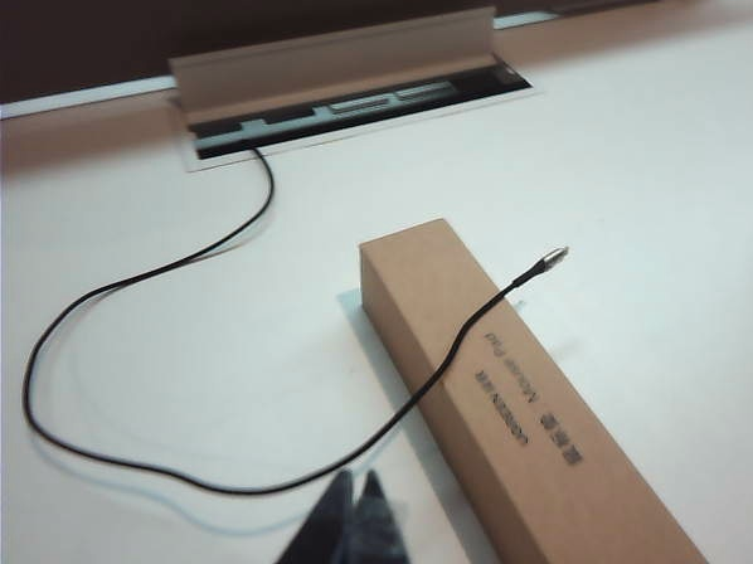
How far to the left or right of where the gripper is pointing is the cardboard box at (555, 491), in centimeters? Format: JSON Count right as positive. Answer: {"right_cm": 7.5}
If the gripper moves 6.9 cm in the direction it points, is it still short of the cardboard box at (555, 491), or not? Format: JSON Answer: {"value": true}
